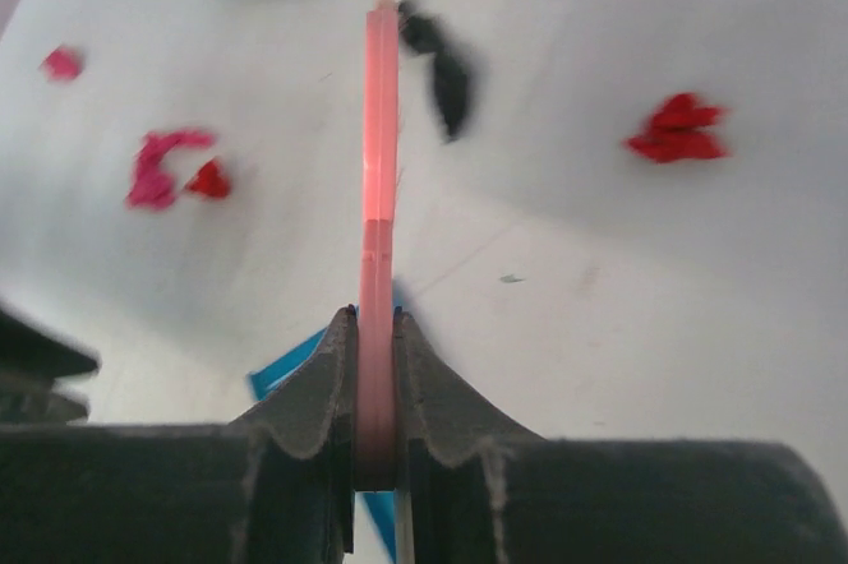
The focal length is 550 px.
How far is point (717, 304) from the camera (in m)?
0.299
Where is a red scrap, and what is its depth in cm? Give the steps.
Location: (673, 139)
Edge pixels: (673, 96), (676, 160)
Size in the image = √((676 − 673)² + (160 − 96)²) = 64 px
Physical size ≈ 3.8 cm
Depth = focal length × physical size ÷ size in the image = 550 × 3.8 ÷ 64 = 32.7 cm
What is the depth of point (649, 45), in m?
0.351
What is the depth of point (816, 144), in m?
0.298
